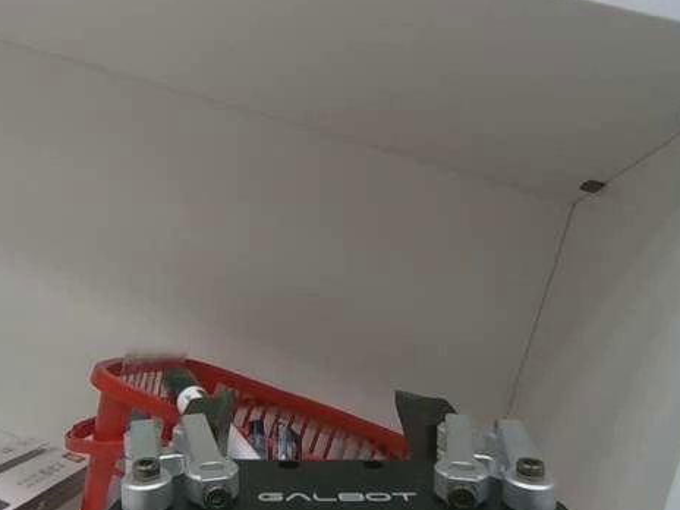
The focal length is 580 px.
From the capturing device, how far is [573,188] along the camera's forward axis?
0.422 metres

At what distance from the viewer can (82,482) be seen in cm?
38.9

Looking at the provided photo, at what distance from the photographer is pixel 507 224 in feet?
1.493

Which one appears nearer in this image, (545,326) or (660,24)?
(660,24)

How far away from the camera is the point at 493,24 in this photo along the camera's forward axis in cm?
26.3

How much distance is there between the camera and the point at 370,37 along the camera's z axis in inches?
11.98

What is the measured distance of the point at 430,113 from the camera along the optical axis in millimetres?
374

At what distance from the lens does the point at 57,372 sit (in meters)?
0.453

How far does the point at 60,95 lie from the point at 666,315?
478mm

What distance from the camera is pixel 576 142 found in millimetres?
350

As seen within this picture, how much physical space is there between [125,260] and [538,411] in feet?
1.085

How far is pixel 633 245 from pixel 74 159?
0.423 m

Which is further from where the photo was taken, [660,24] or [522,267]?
[522,267]

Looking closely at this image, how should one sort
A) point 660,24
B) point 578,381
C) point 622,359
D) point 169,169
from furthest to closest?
point 169,169 > point 578,381 > point 622,359 > point 660,24

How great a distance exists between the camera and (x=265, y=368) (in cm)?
44.5

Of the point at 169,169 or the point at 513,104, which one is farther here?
the point at 169,169

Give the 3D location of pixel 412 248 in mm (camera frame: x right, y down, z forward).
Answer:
(56, -5, 454)

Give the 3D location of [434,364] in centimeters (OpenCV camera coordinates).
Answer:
(7.1, 8.3, 44.1)

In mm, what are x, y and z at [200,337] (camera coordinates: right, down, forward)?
(-112, 67, 451)

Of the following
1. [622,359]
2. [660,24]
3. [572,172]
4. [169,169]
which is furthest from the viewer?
[169,169]

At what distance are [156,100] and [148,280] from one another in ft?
0.506

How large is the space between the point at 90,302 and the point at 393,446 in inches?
10.61

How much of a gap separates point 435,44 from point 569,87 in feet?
0.224
